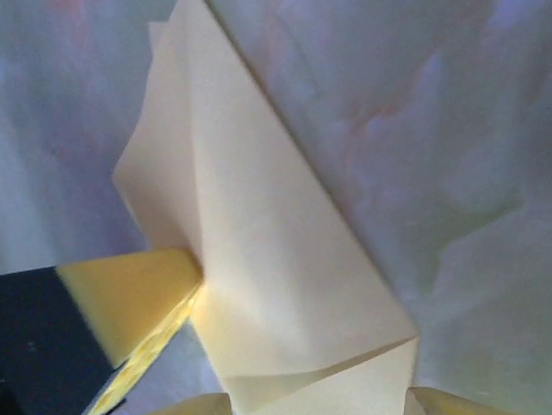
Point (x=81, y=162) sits 0.21 m from the camera.
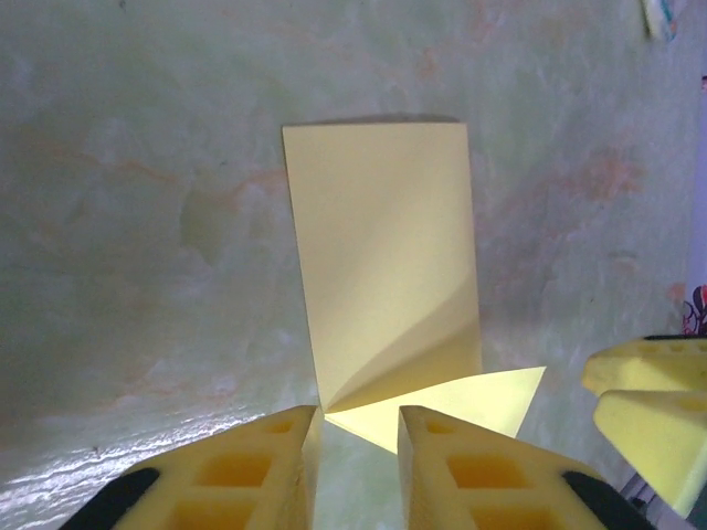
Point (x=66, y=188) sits 0.10 m from the camera.
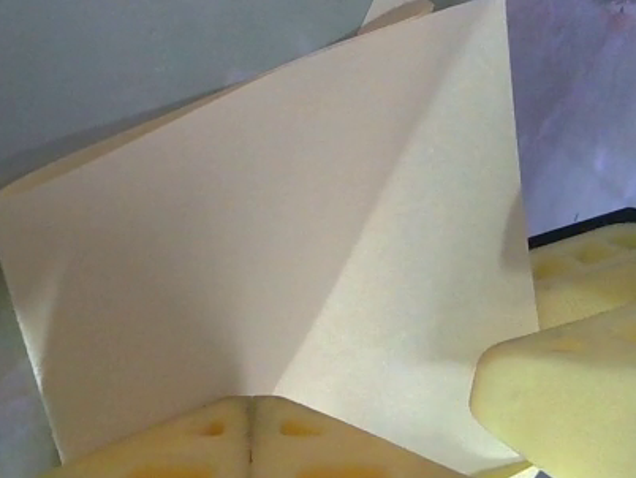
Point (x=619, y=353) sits 0.11 m from the camera.
